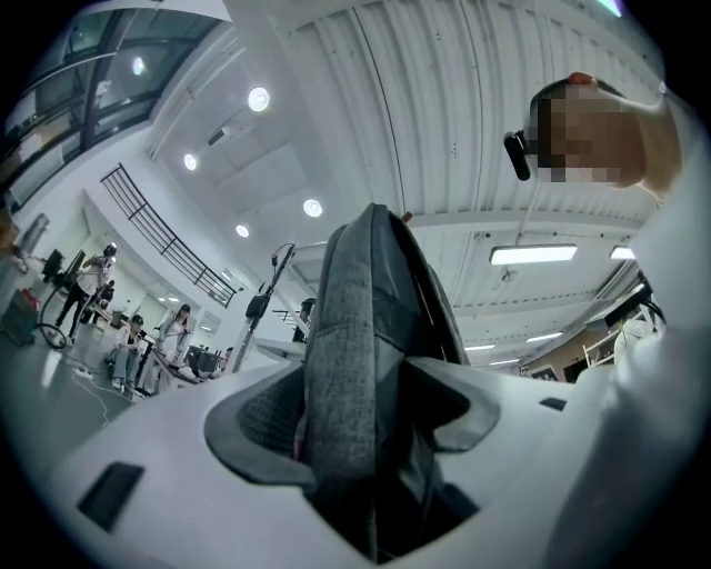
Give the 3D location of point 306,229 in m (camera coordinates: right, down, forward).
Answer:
(-0.732, -0.795, 2.322)

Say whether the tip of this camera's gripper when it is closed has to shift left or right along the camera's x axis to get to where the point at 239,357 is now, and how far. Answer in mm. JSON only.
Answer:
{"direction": "left", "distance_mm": 402}

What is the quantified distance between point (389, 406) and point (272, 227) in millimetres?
2915

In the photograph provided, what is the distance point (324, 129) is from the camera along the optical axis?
0.945 m

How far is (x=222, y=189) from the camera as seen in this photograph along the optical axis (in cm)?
203.3

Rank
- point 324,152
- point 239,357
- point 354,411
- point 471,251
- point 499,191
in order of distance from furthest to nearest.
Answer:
point 471,251
point 499,191
point 324,152
point 239,357
point 354,411

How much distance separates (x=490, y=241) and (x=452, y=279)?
2.495 ft

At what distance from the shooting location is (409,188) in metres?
1.357

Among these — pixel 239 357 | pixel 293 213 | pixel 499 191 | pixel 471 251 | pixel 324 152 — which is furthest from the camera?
pixel 293 213

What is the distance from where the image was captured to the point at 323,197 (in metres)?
1.500

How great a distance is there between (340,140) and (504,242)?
201.6 cm

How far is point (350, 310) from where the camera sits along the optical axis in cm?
10.0

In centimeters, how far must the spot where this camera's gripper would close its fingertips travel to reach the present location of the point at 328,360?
3.3

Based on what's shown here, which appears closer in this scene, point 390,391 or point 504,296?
point 390,391

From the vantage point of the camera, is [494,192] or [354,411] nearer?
[354,411]

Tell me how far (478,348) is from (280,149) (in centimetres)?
567.9

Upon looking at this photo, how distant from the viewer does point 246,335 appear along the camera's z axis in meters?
0.512

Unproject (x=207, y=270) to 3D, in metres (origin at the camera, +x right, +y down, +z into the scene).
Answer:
(-4.255, -0.382, 3.853)

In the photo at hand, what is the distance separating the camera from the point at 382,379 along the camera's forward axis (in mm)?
95

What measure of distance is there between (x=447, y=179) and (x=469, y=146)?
340mm

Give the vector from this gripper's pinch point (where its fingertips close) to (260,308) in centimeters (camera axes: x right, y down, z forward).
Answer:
(-33.7, 3.1, 41.8)

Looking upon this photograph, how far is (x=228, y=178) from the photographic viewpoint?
6.156ft

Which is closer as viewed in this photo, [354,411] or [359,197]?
[354,411]

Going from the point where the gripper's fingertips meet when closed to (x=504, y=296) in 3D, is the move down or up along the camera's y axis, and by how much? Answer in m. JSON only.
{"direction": "down", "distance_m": 0.155}

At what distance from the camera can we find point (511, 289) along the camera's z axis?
2146 millimetres

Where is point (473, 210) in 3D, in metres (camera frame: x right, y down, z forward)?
(1.156, -0.725, 1.379)

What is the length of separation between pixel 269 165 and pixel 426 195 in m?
1.848
